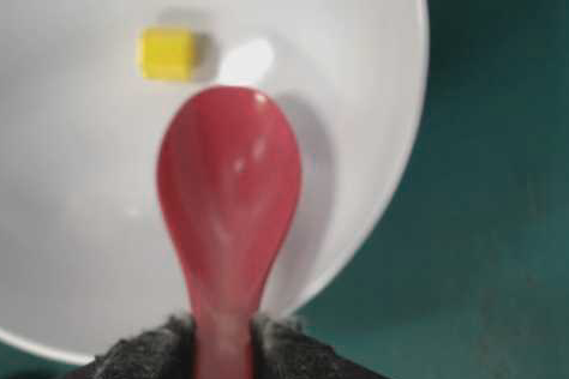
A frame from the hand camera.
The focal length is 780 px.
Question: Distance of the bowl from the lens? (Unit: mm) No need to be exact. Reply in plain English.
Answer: The estimated depth of the bowl from the camera is 225 mm.

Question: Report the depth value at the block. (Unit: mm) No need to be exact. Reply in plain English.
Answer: The block has a depth from the camera of 217 mm.

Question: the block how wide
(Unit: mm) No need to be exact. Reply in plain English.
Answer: The estimated width of the block is 17 mm.

